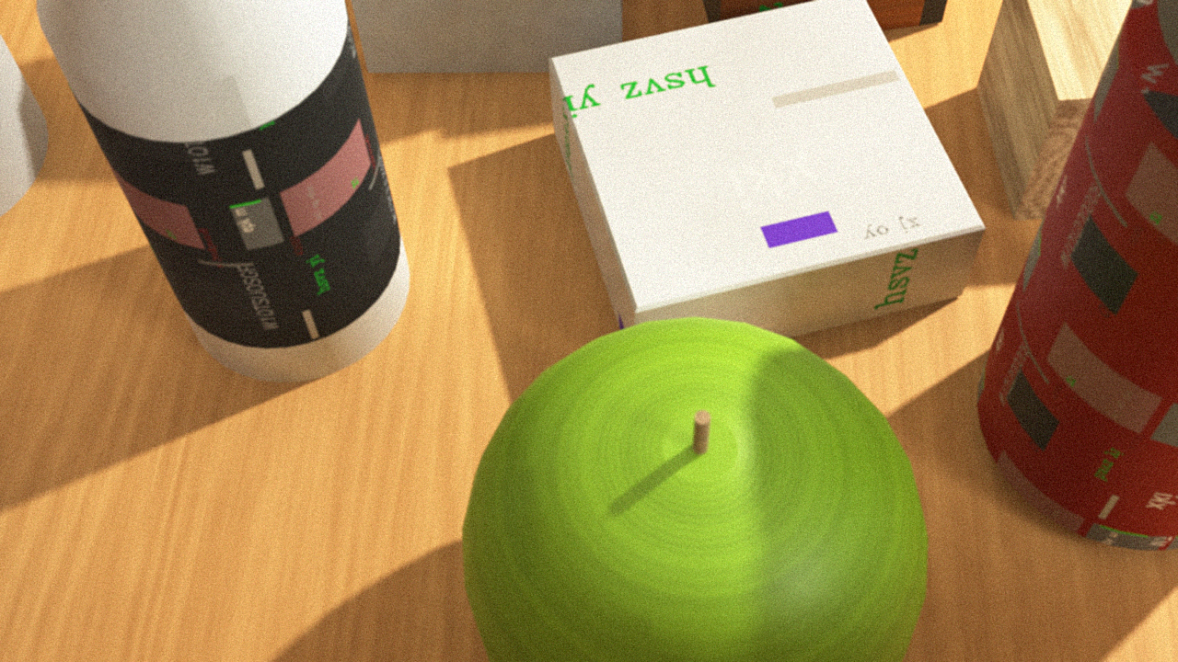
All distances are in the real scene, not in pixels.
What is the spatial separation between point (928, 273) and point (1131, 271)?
0.296 feet

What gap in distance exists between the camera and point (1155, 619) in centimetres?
28.6

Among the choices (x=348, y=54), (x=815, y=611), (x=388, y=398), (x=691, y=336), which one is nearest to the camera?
(x=815, y=611)

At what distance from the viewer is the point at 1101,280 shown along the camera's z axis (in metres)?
0.23

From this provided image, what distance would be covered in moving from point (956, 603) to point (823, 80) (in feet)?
0.41

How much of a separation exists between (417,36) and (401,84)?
0.02 meters

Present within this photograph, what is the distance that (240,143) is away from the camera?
0.25 meters

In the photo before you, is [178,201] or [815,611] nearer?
[815,611]

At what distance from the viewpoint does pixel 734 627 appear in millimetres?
215

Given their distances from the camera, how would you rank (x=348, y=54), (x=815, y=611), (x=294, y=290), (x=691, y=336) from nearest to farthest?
(x=815, y=611), (x=691, y=336), (x=348, y=54), (x=294, y=290)

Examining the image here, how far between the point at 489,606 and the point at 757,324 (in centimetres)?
10.9

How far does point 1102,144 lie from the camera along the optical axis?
22.4cm

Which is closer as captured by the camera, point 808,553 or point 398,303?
point 808,553

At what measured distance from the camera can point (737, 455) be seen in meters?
0.22

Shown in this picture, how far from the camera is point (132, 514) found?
0.31 m

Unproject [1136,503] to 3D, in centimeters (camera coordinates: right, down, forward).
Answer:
(10.7, 3.4, 27.2)

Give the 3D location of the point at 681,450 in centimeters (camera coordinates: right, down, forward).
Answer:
(1.5, 1.9, 22.3)

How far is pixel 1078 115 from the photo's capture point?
0.31 meters

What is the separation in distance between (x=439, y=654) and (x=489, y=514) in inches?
2.47

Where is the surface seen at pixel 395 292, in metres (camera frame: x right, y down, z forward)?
(-0.045, -0.009, 0.324)

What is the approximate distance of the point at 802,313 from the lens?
0.32 meters

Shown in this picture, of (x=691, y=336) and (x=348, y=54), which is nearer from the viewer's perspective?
(x=691, y=336)

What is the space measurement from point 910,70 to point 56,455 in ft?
0.77
